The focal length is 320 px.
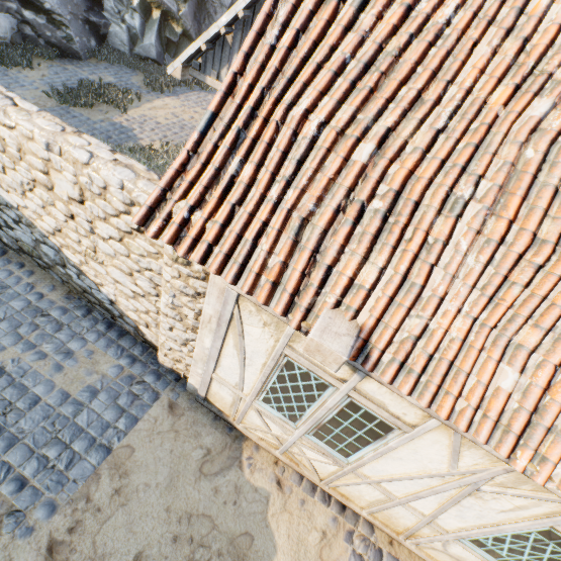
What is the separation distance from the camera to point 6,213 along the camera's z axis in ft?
17.4

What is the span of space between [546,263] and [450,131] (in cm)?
144

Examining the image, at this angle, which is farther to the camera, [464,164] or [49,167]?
[49,167]

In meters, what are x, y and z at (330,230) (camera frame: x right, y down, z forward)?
(0.46, -0.46, 3.05)

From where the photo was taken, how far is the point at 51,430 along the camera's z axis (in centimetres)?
431

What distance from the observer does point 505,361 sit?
278 cm

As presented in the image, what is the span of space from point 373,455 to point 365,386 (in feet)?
3.79

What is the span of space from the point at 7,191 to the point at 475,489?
7.18m

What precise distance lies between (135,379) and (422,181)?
4855mm

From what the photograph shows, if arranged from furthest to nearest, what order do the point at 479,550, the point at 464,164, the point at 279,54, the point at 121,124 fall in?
the point at 121,124 > the point at 479,550 > the point at 279,54 > the point at 464,164

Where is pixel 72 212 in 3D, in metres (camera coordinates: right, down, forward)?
(-2.80, -0.90, 4.38)

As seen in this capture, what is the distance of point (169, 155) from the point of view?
9.33 metres

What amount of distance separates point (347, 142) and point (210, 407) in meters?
4.20

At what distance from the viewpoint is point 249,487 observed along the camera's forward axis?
179 inches

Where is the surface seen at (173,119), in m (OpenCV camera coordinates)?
(-3.69, -5.49, 11.35)

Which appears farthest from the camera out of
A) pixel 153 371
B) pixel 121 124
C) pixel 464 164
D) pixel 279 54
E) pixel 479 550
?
pixel 121 124

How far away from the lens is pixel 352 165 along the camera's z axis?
10.1 feet

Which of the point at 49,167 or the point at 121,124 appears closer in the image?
the point at 49,167

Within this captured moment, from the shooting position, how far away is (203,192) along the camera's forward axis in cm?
318

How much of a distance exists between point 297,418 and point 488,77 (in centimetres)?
413

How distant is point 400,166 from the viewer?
3040 millimetres

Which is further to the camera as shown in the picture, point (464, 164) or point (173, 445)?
point (173, 445)

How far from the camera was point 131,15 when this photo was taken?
1305cm
